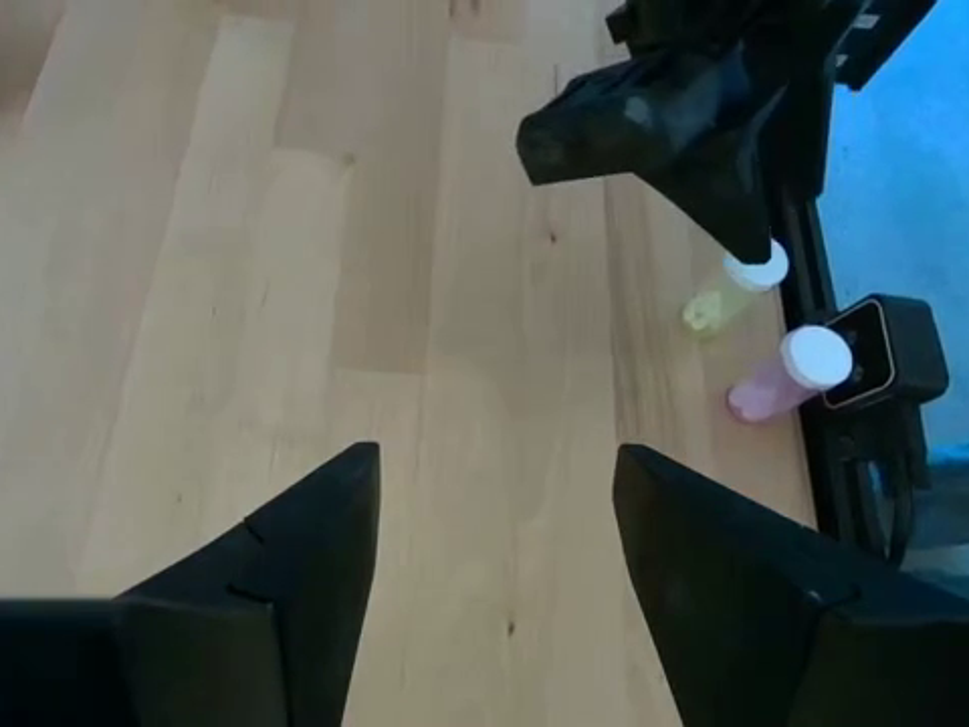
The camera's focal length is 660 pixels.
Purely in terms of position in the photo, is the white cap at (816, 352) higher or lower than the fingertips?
In the photo, the white cap at (816, 352) appears higher than the fingertips.
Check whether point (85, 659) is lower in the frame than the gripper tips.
Yes.
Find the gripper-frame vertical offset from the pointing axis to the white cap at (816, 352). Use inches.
Shift 1.2in down.
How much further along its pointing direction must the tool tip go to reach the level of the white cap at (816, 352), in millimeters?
I'd say 162mm.
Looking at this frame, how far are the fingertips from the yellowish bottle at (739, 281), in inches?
Distance is 8.7in.
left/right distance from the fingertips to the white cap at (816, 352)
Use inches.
Roughly 5.8in right.
